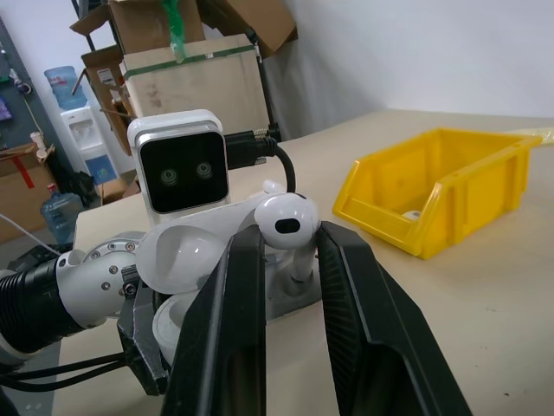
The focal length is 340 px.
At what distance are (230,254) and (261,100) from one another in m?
0.992

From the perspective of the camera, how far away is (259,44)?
998mm

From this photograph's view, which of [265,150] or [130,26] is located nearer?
[265,150]

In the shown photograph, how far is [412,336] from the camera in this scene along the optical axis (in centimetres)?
6.1

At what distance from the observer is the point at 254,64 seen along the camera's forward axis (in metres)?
0.963

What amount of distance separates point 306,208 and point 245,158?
85 millimetres

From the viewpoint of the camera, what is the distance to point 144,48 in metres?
0.884

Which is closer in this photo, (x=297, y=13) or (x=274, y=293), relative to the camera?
(x=274, y=293)

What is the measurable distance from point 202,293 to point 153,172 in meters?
0.096

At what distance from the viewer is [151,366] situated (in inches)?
4.78

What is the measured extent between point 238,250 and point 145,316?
0.105 metres

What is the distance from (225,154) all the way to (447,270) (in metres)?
0.234

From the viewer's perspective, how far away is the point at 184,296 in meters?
0.130

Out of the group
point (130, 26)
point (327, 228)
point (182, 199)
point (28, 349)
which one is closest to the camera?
point (327, 228)

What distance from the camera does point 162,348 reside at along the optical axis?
0.381ft

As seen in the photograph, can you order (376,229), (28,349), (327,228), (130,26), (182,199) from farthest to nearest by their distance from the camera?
(130,26) > (376,229) > (28,349) > (182,199) > (327,228)

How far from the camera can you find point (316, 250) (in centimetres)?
10.3

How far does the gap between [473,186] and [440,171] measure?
0.425ft

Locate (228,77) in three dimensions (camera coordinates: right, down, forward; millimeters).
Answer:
(-126, -369, 945)

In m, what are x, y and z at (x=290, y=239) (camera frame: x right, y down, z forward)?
(0.005, 0.008, 0.096)

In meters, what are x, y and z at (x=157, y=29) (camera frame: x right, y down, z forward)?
(-0.300, -0.470, 0.880)

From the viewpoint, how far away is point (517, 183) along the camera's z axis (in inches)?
13.00
